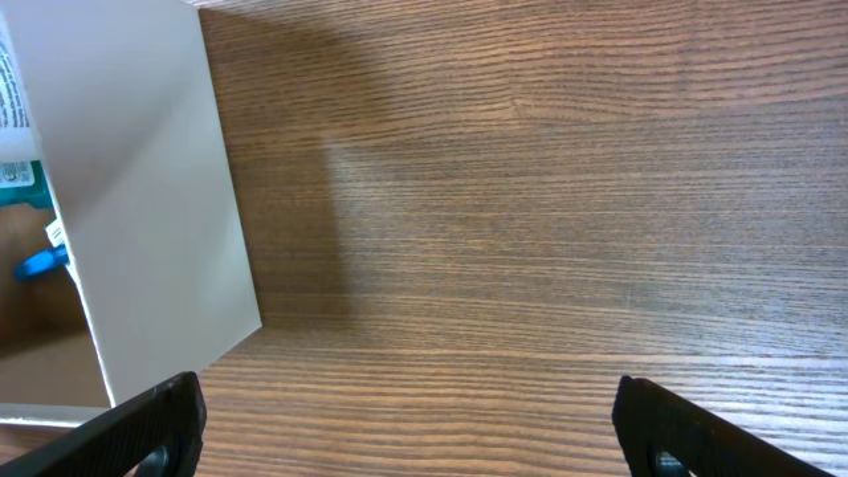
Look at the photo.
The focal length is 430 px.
Q1. Shift the hand to face the box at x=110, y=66: how much over and up or down? Use centimeters. A rough figure will do.
A1. Left 13 cm, then up 6 cm

Q2. Given the gripper's current pointing direction, how far ahead of the fingertips is the box? Use centimeters. A rough figure will do.
A2. About 11 cm

